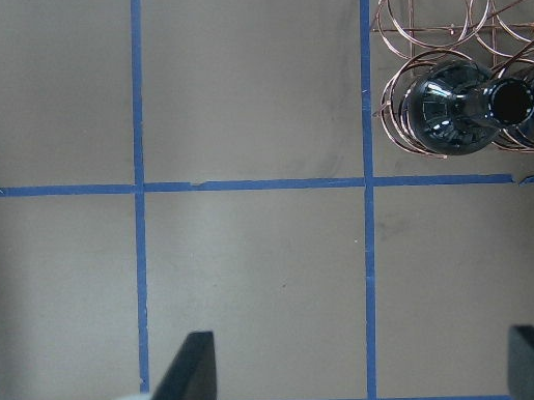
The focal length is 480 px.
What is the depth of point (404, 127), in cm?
39.3
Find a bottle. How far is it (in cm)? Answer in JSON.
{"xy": [455, 109], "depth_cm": 31.6}
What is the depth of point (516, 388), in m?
0.14
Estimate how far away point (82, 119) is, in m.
0.51
